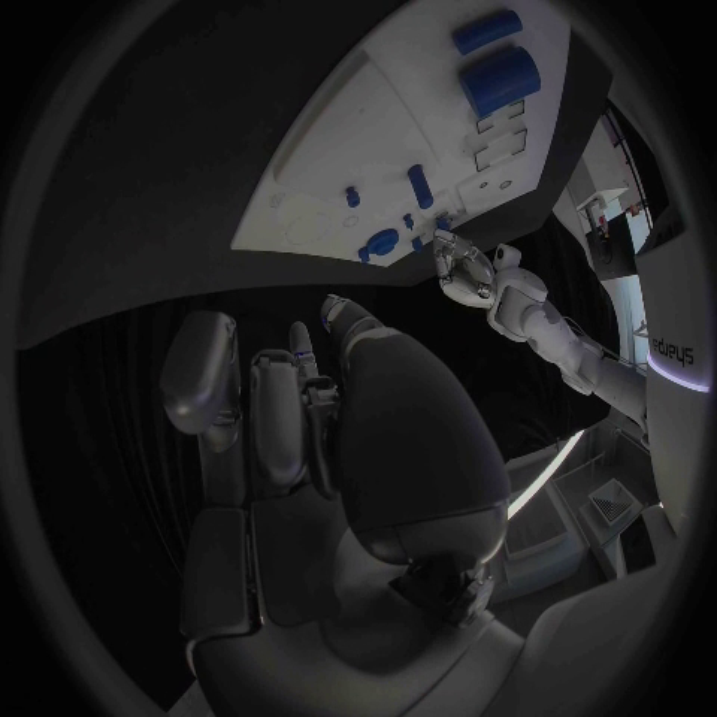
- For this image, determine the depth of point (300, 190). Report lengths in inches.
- 6.2 in.
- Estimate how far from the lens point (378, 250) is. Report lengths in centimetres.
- 34.0 cm.
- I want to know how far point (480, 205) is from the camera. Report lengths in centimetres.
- 28.6 cm.
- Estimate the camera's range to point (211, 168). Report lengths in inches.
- 4.3 in.
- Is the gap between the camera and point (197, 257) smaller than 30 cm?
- Yes.
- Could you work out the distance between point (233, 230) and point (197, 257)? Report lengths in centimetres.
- 5.9 cm.
